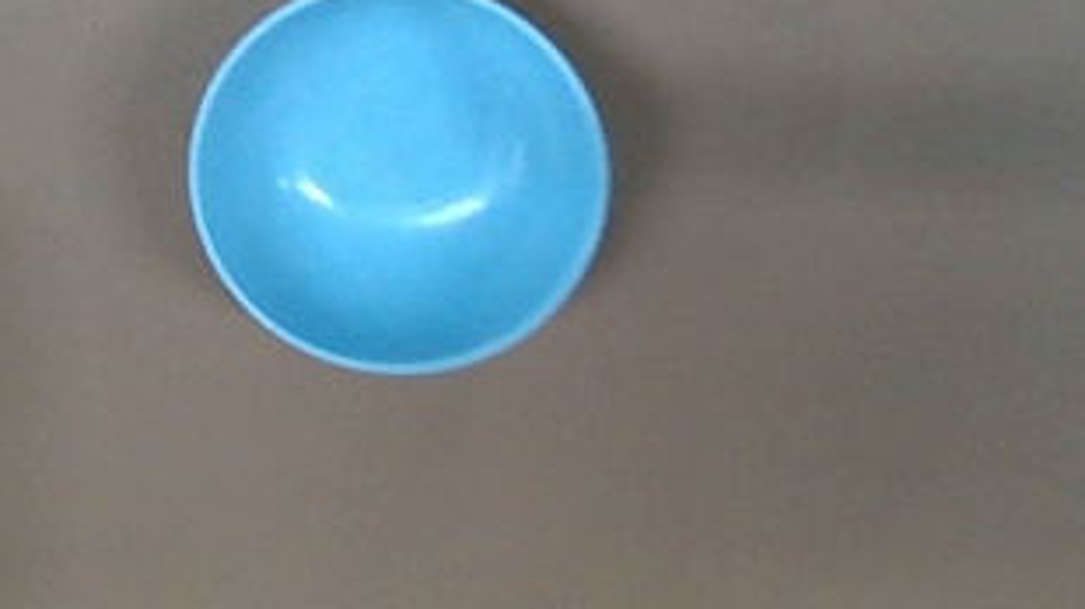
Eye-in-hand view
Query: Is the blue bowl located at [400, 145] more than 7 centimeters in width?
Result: Yes.
